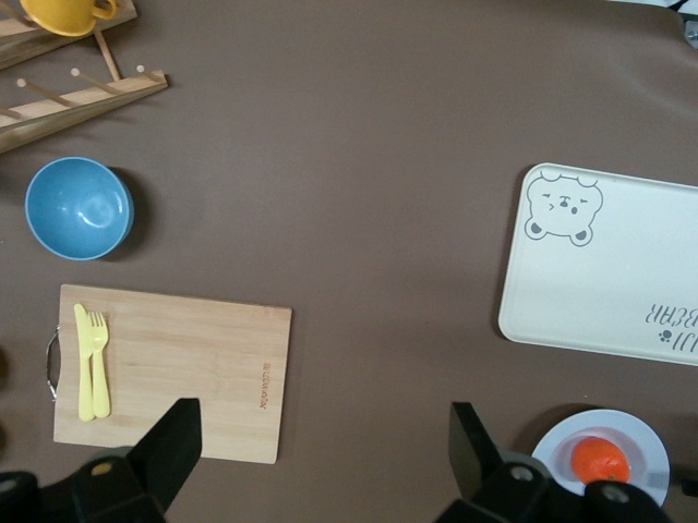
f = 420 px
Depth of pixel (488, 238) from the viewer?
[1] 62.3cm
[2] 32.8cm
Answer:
1
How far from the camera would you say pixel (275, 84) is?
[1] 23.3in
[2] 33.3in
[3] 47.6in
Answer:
1
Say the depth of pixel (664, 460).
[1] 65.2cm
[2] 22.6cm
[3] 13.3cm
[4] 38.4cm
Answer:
1
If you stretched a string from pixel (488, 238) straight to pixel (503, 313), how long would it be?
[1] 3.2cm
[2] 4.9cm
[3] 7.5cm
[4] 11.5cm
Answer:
4
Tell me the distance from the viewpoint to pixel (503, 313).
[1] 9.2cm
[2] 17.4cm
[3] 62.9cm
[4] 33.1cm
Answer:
3
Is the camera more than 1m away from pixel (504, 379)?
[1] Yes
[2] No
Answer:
2
